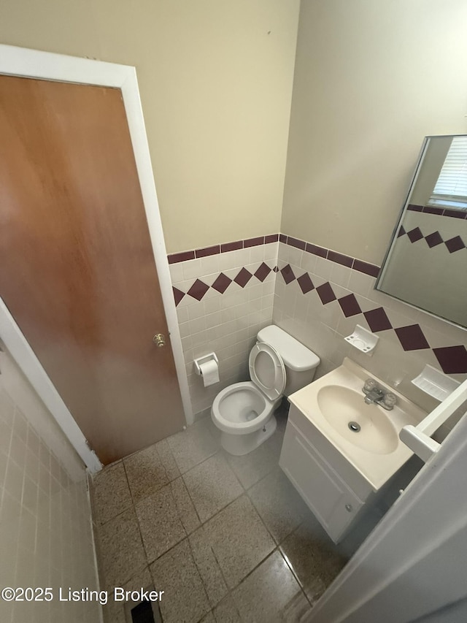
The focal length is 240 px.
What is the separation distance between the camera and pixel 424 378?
3.21 feet

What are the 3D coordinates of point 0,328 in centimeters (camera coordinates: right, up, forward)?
(-90, -7, 92)

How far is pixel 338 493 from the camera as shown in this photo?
3.41ft

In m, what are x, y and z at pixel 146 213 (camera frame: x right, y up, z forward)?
(-0.37, 0.42, 1.02)

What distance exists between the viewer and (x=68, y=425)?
4.12ft

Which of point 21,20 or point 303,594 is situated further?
point 303,594

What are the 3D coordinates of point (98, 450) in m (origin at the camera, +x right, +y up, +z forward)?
(-0.83, -0.85, 1.46)

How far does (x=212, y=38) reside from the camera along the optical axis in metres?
0.90

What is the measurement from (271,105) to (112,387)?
63.5 inches

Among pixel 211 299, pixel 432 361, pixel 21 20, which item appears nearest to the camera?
pixel 21 20

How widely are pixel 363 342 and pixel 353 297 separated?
23cm

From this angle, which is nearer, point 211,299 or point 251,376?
point 211,299

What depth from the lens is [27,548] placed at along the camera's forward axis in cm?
74

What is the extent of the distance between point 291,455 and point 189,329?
2.96 feet

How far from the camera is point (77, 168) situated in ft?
2.77

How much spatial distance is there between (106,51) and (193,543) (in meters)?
2.12

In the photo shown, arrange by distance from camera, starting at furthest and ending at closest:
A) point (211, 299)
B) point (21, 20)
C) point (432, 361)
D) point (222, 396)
point (222, 396) > point (211, 299) > point (432, 361) > point (21, 20)

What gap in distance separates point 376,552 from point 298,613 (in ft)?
3.32

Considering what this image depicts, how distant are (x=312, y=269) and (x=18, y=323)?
1.37 meters

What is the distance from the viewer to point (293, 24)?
1007 millimetres

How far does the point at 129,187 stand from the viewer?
0.95 m

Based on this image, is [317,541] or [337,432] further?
[317,541]

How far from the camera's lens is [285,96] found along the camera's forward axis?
44.2 inches
